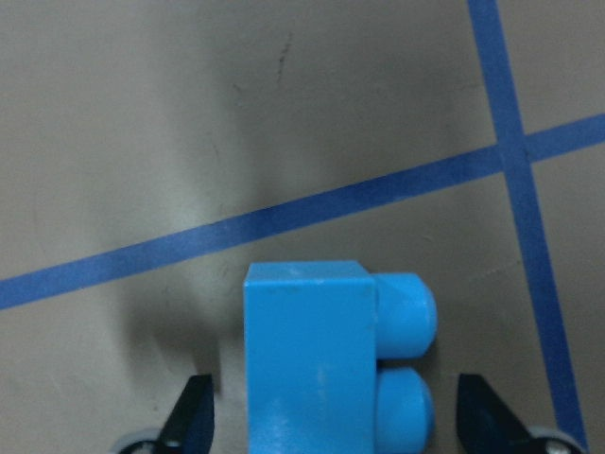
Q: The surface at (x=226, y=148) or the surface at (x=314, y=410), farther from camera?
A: The surface at (x=226, y=148)
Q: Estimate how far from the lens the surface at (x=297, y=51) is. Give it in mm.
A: Around 147 millimetres
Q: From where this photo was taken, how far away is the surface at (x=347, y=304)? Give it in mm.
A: Around 125 millimetres
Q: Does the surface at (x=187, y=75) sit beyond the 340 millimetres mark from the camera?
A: No
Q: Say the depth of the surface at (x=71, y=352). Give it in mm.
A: Around 154 millimetres
